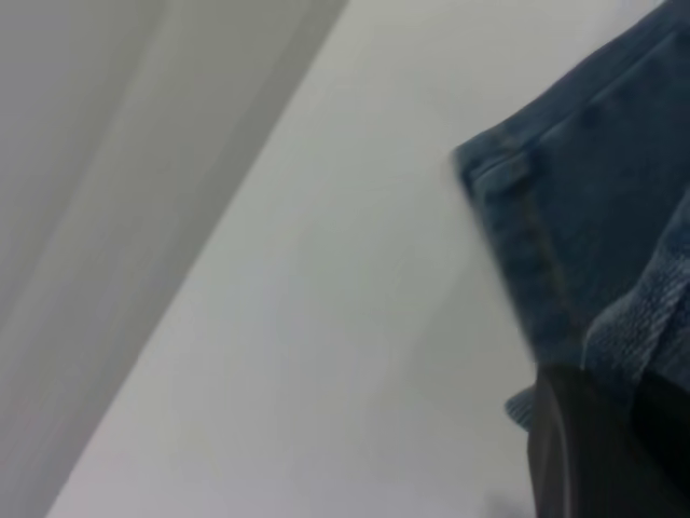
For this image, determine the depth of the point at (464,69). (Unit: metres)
0.25
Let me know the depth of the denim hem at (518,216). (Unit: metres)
0.22
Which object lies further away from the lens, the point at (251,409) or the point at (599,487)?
point at (251,409)
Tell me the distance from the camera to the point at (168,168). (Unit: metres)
0.31
